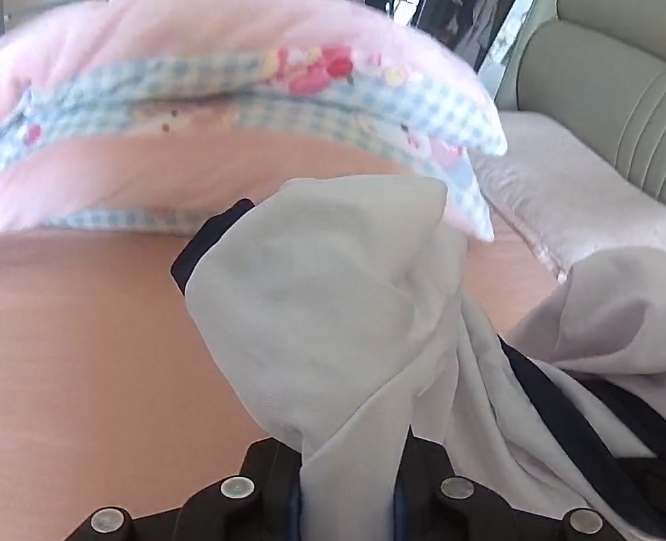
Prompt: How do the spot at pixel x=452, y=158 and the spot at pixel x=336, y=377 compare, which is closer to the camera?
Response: the spot at pixel x=336, y=377

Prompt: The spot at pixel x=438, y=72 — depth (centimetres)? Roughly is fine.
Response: approximately 49 cm

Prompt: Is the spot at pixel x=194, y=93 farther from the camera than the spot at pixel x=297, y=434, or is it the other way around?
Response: the spot at pixel x=194, y=93

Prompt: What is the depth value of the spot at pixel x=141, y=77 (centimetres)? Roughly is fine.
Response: approximately 42 cm

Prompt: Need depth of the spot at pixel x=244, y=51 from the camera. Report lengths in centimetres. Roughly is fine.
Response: approximately 42 cm

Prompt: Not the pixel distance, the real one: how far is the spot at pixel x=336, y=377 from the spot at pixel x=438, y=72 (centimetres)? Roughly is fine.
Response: approximately 49 cm

